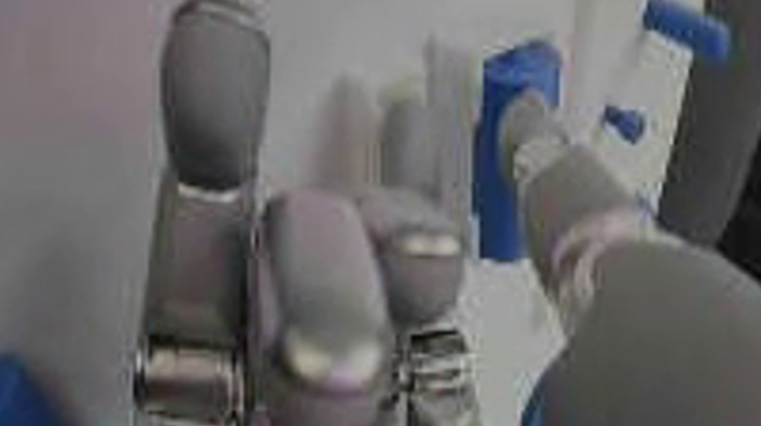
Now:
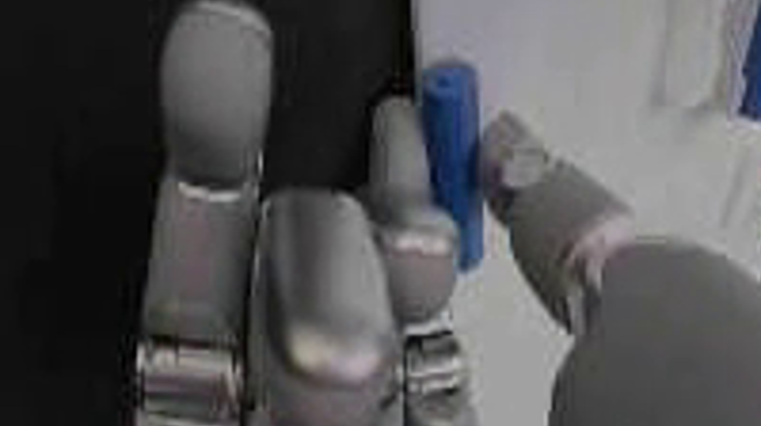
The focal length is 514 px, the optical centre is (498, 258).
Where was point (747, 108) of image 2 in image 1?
[488, 248]
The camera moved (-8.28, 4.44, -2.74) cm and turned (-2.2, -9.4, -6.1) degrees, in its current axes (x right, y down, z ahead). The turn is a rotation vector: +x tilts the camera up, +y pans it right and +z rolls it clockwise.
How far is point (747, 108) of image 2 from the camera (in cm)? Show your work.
Same point in image 1: (488, 248)
Lens distortion: too large to triangulate
Depth ≈ 20.7 cm
